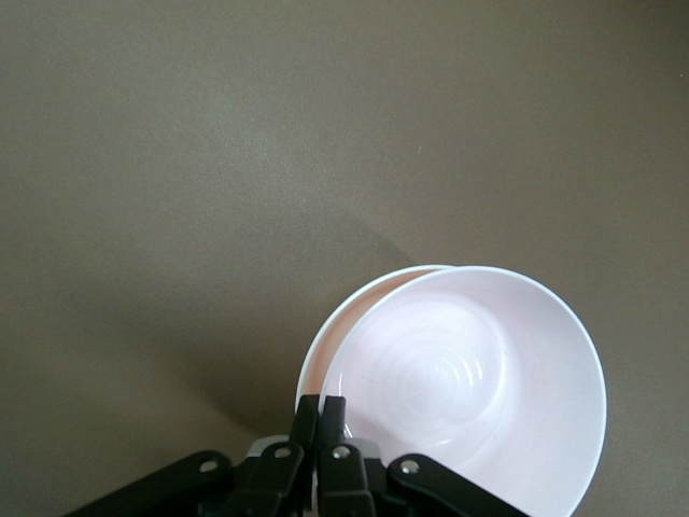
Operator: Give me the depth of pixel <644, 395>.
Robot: 242mm
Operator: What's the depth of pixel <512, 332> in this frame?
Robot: 188mm
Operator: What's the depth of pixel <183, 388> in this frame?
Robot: 204mm
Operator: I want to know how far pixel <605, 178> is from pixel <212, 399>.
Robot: 243mm
